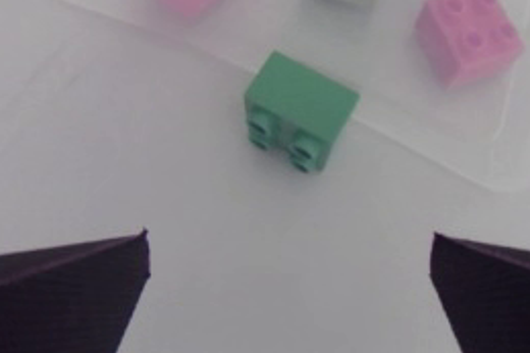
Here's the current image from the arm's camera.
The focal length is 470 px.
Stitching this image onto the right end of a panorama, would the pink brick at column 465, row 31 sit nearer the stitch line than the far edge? No
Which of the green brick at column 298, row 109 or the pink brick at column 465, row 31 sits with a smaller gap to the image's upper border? The pink brick
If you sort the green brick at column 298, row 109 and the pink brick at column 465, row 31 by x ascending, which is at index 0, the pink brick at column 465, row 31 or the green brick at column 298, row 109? The green brick
